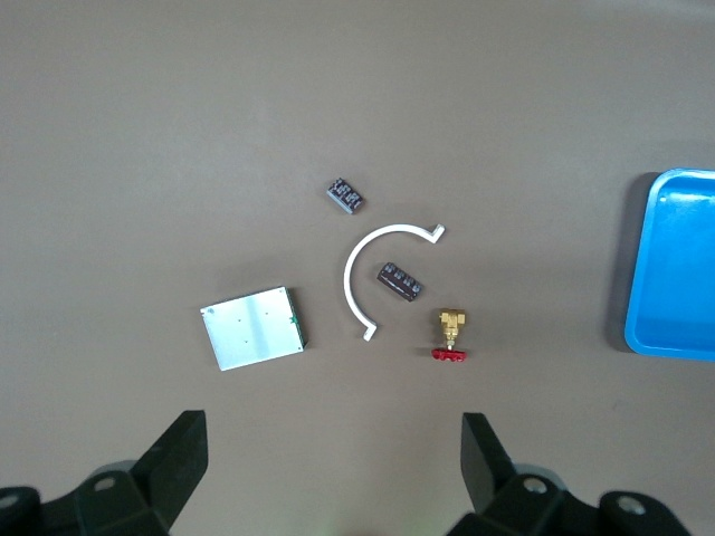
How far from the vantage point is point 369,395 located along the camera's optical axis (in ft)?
2.194

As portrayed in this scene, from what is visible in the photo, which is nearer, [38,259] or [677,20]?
[677,20]

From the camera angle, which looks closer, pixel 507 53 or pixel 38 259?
pixel 507 53

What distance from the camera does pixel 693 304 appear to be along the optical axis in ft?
2.065

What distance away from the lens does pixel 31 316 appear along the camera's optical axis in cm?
67.0

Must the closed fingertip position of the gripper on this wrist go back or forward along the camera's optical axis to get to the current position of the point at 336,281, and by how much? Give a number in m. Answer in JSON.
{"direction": "forward", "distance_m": 0.482}

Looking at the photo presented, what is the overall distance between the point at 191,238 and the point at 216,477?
1.269 ft

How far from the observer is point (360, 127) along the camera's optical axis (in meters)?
0.616

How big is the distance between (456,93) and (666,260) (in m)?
0.389

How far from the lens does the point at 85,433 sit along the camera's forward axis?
2.276 feet

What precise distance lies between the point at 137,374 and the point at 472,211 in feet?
1.874

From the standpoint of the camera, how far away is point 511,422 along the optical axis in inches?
26.25

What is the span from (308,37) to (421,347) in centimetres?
47.5

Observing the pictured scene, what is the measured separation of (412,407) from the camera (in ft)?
2.194

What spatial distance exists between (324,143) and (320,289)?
21.3cm

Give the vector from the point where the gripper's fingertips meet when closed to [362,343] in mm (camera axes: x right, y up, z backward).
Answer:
(12, -45, -494)

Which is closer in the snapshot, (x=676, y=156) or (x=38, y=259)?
(x=676, y=156)

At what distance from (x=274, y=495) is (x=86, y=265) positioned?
18.38 inches

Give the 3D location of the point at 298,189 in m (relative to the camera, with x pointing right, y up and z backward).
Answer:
(-0.091, 0.122, -0.630)

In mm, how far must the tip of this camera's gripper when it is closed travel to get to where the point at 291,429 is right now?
558

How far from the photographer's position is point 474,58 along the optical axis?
0.598 metres

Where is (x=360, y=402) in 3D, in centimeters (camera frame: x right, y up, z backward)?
(-0.1, -20.1, -67.1)

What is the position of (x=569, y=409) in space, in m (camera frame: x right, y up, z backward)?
(0.320, -0.210, -0.661)

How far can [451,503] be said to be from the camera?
0.688 metres

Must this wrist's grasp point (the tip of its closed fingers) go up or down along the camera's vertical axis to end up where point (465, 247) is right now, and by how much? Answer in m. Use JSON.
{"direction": "up", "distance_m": 0.100}
